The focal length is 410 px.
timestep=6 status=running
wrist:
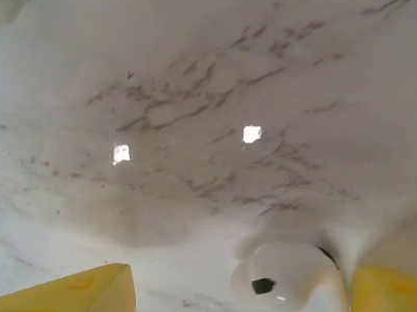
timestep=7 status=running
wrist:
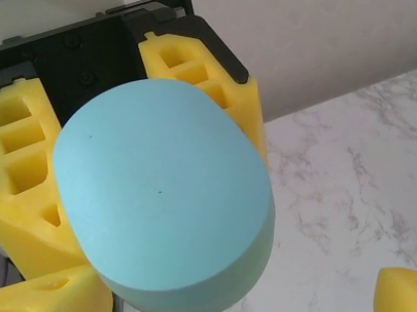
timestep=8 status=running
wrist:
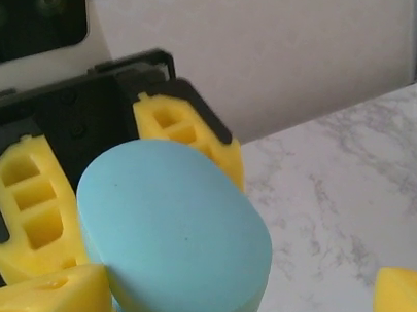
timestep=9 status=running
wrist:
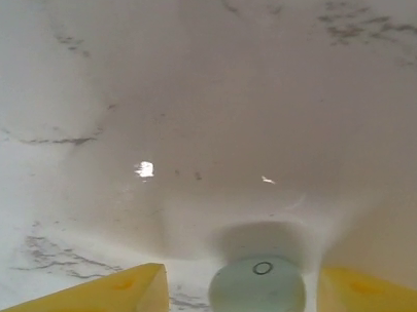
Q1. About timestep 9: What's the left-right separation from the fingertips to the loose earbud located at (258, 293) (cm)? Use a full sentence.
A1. The side-to-side move that centers the gripper on the loose earbud located at (258, 293) is 0.3 cm right.

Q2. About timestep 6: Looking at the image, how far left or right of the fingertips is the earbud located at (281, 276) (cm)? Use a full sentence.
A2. The TCP must translate sideways to align with the earbud located at (281, 276), by 0.8 cm right.

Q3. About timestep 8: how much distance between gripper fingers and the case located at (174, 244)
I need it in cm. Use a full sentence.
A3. The case located at (174, 244) sits 1.8 cm from the gripper's fingertips.

